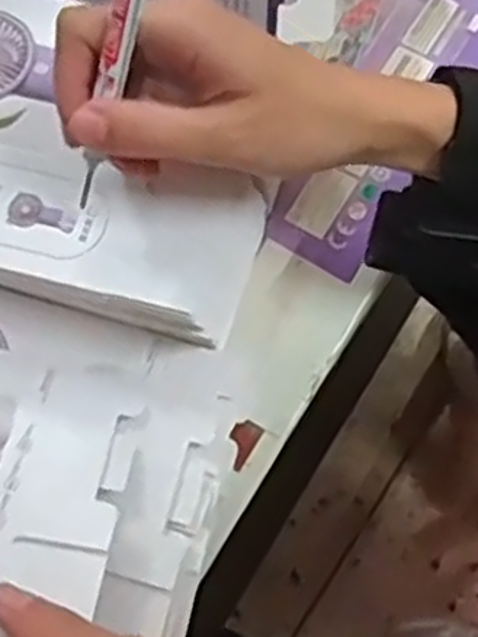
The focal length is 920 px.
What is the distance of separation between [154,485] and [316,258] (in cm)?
13.0

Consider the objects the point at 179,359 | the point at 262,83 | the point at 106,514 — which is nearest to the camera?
the point at 262,83

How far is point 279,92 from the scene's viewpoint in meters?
0.325

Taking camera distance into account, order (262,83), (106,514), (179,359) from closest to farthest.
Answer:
(262,83), (106,514), (179,359)

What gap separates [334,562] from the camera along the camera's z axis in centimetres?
109.2

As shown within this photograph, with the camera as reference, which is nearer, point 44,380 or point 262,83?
point 262,83

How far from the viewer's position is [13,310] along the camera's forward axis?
1.392 ft

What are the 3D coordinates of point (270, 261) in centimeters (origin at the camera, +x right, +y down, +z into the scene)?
(1.6, -2.8, 43.9)

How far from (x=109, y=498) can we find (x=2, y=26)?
213mm

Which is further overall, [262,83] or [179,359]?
[179,359]

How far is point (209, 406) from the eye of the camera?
1.339 ft

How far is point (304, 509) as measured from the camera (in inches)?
43.71

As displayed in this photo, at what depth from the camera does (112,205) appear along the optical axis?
37.6 cm

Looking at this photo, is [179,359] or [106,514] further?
[179,359]

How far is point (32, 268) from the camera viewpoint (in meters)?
0.370

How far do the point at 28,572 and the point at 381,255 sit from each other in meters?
0.188

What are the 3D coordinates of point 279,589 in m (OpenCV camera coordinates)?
(0.047, 0.305, 1.076)

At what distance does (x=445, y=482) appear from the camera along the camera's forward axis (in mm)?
1092

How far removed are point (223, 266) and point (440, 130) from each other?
0.107 meters

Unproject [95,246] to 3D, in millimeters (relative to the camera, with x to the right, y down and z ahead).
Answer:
(-58, -30, 371)

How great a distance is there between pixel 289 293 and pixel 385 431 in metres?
0.729

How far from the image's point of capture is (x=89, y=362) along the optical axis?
40.8 cm

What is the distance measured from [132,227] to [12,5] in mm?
128
